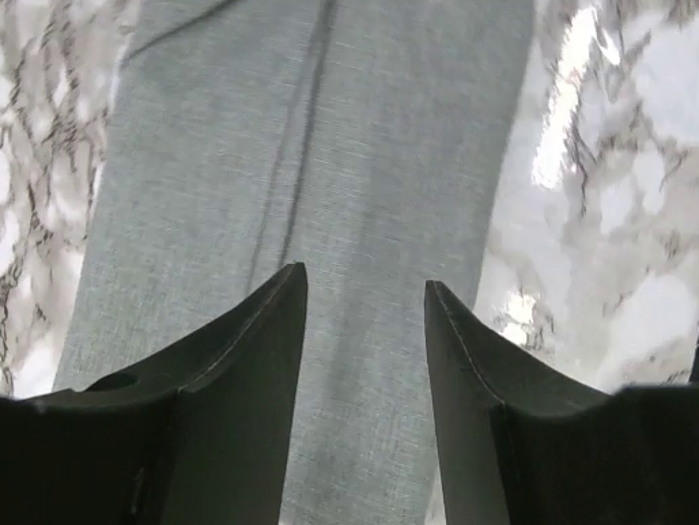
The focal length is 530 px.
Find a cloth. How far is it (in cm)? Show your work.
Pixel: (317, 98)
Edge pixels: (103, 178), (480, 262)
Span in pixels = sqrt((480 - 103)^2 + (262 - 178)^2) = 386 px
True span: about 17.1 cm
Depth = focal length * true span / span in pixels = 530 * 17.1 / 386 = 23.5 cm
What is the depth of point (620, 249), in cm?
23.0
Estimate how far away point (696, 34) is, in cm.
22.9
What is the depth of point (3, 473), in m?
0.037
